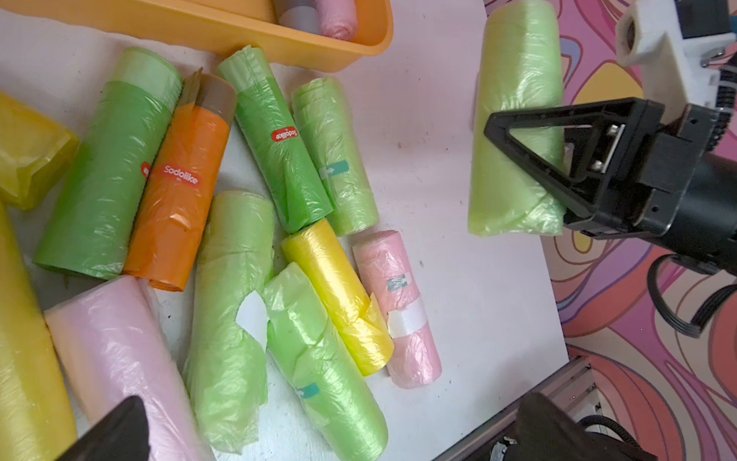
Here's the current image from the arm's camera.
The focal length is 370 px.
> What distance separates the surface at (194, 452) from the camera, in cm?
21.5 centimeters.
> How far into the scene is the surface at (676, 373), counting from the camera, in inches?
24.0 inches.
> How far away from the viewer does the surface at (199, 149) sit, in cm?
24.6 centimeters.
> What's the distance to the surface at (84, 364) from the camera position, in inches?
7.4 inches.
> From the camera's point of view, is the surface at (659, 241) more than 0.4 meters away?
No.
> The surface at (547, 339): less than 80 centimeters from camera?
Yes.
